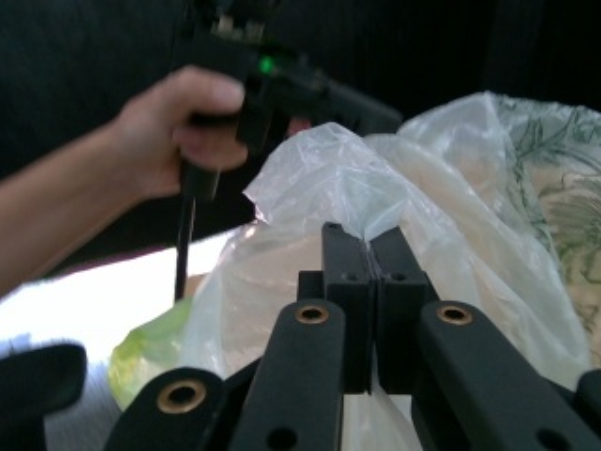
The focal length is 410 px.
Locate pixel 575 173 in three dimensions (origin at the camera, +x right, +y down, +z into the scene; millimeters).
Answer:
(146, -28, 208)

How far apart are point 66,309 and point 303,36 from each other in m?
1.039

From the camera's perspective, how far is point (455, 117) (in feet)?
0.699

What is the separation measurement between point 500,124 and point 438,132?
0.034 metres

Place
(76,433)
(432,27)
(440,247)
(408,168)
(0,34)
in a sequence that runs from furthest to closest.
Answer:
(432,27) > (0,34) > (76,433) > (408,168) > (440,247)

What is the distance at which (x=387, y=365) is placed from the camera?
0.272 ft

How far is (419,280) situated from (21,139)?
124.5 cm

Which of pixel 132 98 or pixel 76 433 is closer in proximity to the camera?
pixel 76 433

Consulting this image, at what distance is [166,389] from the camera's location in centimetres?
5.9

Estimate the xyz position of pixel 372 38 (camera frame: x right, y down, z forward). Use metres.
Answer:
(0.215, -0.552, 1.191)

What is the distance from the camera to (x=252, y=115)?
233 mm

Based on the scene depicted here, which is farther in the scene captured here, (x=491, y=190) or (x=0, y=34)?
(x=0, y=34)

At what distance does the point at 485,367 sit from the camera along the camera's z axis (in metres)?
0.058

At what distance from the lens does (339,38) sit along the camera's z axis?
1.158m

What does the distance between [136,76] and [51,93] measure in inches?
7.88

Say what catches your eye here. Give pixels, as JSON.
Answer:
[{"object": "bag", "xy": [339, 177]}]

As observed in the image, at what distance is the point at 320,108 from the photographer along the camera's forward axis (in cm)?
21.9

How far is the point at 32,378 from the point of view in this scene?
1.389 feet
